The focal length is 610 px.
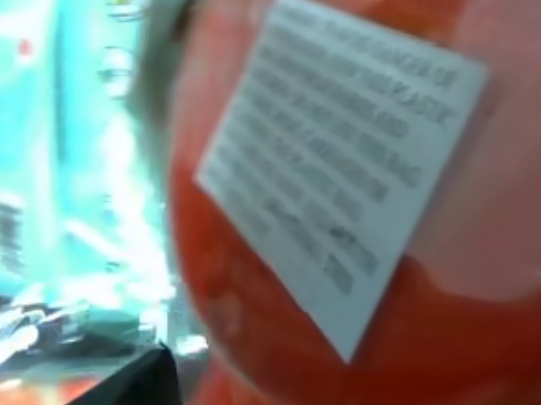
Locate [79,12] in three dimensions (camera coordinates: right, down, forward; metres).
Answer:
(-0.056, -0.057, 0.192)

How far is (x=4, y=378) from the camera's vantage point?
0.212 metres

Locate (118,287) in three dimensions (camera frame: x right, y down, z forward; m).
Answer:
(-0.045, 0.025, 0.198)

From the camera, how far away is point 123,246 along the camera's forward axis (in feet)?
0.632

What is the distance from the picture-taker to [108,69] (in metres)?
0.188

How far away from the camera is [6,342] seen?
0.699ft

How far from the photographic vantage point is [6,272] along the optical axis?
218mm

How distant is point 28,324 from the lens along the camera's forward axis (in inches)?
8.32

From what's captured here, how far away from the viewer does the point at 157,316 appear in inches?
7.71

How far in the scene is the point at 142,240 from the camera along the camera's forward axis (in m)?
0.189

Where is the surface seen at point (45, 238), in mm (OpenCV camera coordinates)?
(-68, 11, 206)

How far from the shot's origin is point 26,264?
21.3 cm
